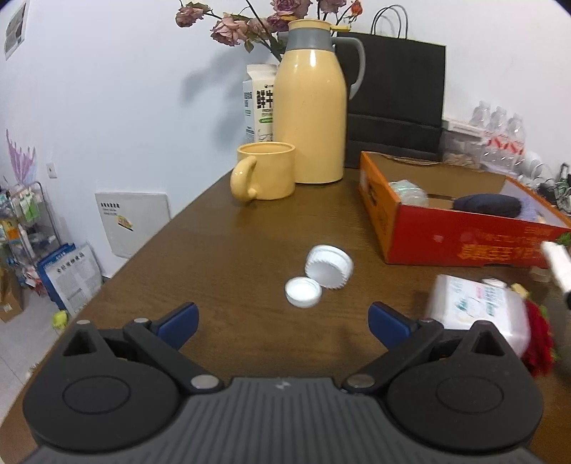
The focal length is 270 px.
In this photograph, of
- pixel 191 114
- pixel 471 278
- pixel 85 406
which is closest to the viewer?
pixel 85 406

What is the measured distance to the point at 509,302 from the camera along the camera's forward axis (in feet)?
0.488

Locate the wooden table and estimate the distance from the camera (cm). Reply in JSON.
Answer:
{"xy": [214, 257], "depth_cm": 28.8}

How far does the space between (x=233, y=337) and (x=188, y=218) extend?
227 mm

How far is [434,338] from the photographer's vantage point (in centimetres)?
7.7

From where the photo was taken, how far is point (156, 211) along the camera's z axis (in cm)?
92.1

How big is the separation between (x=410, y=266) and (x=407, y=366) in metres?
0.226

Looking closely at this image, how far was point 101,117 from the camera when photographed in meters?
0.770

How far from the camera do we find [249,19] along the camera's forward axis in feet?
1.474

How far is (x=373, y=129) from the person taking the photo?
0.541 metres

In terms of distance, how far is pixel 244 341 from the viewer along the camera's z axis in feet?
0.627

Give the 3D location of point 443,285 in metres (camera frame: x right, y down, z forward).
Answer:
(0.123, 0.036, 0.179)

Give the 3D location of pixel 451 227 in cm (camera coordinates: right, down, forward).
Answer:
(17.0, -1.1, 23.4)

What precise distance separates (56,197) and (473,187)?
67.92 inches

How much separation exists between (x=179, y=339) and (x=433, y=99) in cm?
62.9

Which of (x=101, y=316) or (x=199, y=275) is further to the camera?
(x=199, y=275)

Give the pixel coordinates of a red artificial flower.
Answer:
(539, 343)

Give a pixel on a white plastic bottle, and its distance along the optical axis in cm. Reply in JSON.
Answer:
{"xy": [478, 307], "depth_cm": 15.2}

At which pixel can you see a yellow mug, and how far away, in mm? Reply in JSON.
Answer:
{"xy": [264, 171], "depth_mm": 394}

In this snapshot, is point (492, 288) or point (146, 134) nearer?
point (492, 288)

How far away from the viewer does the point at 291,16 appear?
0.374 m
